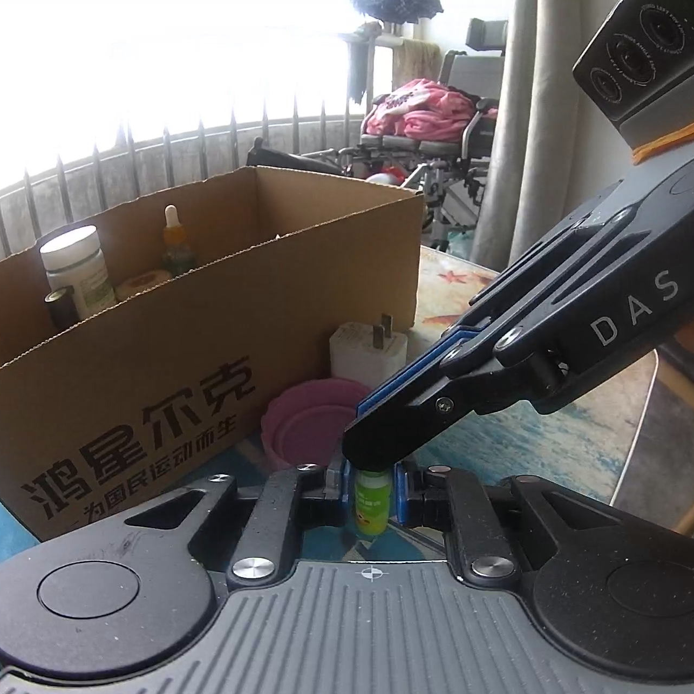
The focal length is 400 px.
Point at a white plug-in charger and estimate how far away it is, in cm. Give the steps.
Position in the image: (367, 354)
Opposite edges: (330, 354), (406, 351)
Apparent size = √((406 − 330)² + (354 − 351)²) = 76 px
Real size ≈ 4.7 cm
Depth = focal length × real size ÷ apparent size = 400 × 4.7 ÷ 76 = 24.7 cm
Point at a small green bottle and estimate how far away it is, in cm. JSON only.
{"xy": [371, 485], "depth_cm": 12.2}
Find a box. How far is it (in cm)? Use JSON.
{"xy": [82, 422], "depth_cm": 14.2}
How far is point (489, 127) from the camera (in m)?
1.179
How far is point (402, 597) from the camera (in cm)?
5.5
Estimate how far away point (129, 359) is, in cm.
15.2
